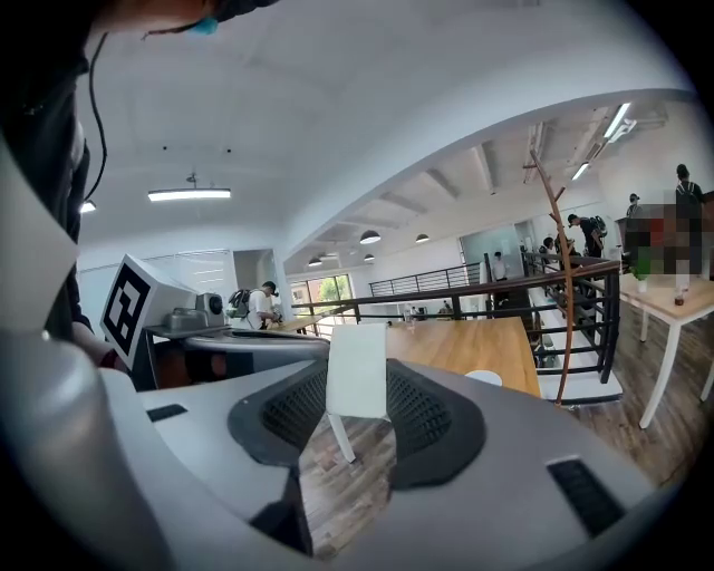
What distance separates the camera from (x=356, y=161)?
5.732ft

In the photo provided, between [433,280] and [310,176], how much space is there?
17.915 ft

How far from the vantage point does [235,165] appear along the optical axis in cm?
206.1

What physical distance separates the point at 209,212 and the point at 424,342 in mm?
3960

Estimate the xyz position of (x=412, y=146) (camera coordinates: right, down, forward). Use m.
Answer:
(0.466, -1.186, 1.236)

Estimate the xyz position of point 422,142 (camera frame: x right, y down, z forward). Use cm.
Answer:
(53.6, -118.3, 116.2)

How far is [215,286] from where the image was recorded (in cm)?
256.0

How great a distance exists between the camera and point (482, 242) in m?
5.370

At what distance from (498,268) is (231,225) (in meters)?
7.779

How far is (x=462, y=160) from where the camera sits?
3.269 metres

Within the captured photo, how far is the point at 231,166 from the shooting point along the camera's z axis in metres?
2.039

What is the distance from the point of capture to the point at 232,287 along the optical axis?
9.056 feet

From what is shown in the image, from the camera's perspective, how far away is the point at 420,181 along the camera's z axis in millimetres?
3994

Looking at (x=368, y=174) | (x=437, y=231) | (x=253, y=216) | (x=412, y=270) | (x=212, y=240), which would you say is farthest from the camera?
(x=412, y=270)

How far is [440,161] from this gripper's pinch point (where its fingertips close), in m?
1.720

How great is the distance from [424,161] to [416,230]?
18.132 feet

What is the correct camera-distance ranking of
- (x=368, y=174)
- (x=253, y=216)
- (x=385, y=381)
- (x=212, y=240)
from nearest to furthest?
(x=385, y=381) < (x=368, y=174) < (x=212, y=240) < (x=253, y=216)

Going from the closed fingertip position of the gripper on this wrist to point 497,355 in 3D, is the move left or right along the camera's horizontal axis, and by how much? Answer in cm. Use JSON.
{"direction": "right", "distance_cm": 63.2}

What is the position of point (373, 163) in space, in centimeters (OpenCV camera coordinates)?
(14.1, -123.2, 157.4)

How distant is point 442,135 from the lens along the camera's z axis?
3.382 ft

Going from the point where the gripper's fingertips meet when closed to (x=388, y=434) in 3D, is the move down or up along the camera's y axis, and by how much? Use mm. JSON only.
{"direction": "down", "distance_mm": 1176}

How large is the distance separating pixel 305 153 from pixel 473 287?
2.898 metres

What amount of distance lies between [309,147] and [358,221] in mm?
3141

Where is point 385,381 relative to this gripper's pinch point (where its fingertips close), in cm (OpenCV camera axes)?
(2.2, 0.8, -1.5)

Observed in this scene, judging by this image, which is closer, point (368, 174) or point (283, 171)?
point (368, 174)

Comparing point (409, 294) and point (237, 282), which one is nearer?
point (409, 294)

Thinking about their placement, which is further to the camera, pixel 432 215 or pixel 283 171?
pixel 432 215
